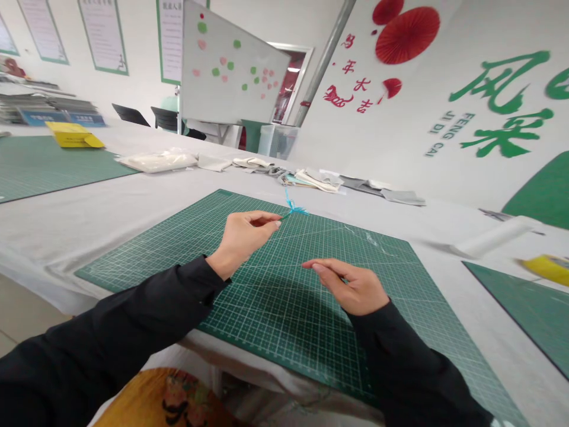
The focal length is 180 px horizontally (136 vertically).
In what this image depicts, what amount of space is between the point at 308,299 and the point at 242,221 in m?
0.20

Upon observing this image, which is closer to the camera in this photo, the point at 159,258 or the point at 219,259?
the point at 219,259

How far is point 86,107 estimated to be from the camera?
0.91 metres

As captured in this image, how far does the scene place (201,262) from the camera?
0.688 ft

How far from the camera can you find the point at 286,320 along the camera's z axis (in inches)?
10.47

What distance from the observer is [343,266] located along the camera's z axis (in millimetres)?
261

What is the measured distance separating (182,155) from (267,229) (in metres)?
0.67

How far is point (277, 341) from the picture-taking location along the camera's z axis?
0.24 meters

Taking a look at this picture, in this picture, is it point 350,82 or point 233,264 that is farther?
point 350,82

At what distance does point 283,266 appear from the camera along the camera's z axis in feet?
1.19

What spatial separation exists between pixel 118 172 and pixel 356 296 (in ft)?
2.53

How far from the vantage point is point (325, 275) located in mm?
264

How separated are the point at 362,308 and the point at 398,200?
90.2cm

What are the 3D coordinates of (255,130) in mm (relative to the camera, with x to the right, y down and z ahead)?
(-348, -1271, 2095)

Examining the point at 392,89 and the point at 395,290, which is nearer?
the point at 395,290

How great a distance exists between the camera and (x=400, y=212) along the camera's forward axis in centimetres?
85.0

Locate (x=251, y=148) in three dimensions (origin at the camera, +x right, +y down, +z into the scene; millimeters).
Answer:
(-391, -1006, 2104)

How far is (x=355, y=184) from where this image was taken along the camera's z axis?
3.458 feet

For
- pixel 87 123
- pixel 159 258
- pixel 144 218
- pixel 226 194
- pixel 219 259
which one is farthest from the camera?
pixel 87 123

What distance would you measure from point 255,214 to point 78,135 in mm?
965

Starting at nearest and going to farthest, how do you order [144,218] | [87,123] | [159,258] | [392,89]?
[159,258]
[144,218]
[87,123]
[392,89]

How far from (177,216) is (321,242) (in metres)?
0.36

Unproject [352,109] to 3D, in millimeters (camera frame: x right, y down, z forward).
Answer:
(796, -1679, 2421)
